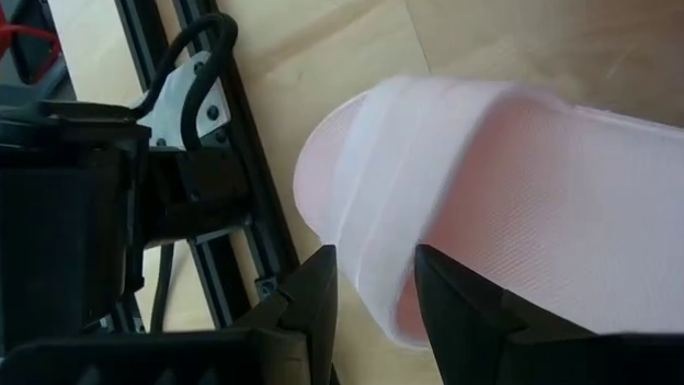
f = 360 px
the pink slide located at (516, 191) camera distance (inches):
6
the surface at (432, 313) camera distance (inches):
4
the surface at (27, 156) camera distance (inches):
4
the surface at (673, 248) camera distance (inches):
5
